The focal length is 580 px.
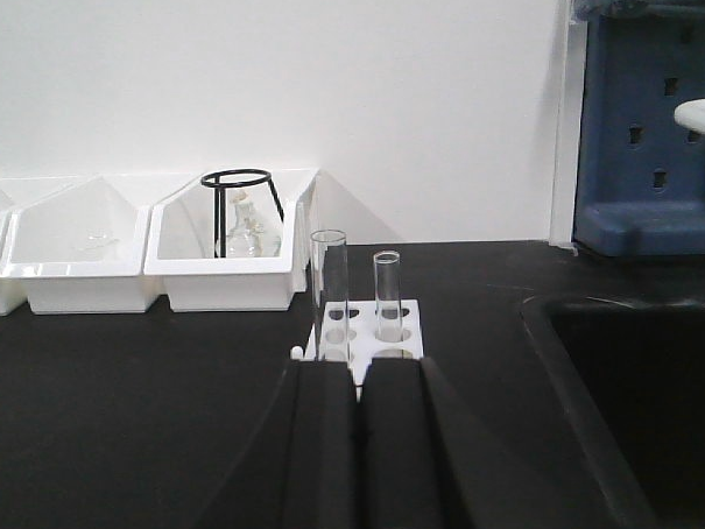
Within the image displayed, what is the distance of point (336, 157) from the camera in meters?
0.769

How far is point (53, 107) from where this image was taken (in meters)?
0.775

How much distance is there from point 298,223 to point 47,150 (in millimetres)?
416

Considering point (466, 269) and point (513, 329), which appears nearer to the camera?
point (513, 329)

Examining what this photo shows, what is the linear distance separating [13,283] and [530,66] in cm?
65.5

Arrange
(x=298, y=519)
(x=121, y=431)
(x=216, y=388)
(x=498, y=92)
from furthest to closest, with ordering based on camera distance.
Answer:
(x=498, y=92), (x=216, y=388), (x=121, y=431), (x=298, y=519)

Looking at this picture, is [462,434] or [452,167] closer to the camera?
[462,434]

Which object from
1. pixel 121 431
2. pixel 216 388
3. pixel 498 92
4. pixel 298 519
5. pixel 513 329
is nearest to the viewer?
pixel 298 519

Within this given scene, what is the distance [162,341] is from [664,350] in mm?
497

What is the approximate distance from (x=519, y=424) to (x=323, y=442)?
370 millimetres

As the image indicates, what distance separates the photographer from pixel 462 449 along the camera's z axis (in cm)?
8.4

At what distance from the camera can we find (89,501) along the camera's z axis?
0.373 meters

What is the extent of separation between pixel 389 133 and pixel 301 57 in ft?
0.483

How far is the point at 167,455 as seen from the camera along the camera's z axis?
0.410 metres

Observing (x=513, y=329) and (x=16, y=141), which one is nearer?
(x=513, y=329)

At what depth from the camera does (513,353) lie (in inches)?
20.24

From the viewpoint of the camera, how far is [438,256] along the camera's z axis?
744mm

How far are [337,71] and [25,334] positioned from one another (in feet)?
1.524

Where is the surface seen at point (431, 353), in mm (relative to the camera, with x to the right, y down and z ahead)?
(71, 80, 522)

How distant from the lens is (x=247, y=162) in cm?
78.2

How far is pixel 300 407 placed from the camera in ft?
0.313

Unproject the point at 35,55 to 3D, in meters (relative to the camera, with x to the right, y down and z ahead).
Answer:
(-0.411, -0.272, 0.752)

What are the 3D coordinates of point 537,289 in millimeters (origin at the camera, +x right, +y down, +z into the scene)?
(202, 27, 632)
